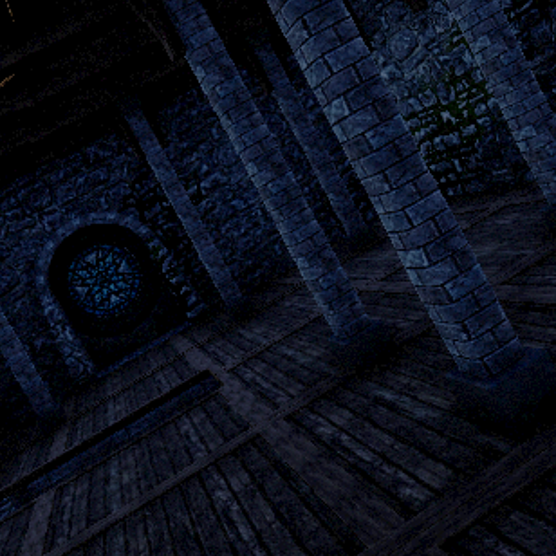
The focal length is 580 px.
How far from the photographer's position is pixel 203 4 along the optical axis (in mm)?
6373

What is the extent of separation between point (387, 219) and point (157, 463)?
4.42m

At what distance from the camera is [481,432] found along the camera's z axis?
15.3 feet

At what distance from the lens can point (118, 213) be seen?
14.5 m

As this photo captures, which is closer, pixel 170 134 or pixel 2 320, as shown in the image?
pixel 2 320

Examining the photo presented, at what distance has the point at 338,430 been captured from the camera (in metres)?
5.73

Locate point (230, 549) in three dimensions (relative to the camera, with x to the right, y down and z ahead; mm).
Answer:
(-411, 2142, 4642)

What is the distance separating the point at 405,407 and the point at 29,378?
28.3 ft

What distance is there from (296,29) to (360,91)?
24.8 inches

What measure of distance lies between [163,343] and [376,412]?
387 inches

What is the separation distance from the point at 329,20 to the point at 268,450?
407cm

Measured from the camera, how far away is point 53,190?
46.1ft

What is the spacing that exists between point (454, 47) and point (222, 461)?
924 centimetres

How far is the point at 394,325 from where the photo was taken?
25.5ft

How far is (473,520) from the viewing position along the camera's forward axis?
3757 mm

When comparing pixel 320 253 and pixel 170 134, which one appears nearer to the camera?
pixel 320 253

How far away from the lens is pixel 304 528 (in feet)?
14.7

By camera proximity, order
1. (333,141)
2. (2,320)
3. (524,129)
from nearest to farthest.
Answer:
(524,129), (2,320), (333,141)

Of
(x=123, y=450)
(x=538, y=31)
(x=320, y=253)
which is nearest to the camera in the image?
(x=320, y=253)

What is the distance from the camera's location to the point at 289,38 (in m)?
4.29

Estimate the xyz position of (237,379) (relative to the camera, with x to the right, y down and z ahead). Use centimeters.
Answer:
(-67, 152, 878)

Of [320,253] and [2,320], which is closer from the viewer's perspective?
[320,253]

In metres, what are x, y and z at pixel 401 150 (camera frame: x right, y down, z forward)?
(0.84, -0.91, 4.27)
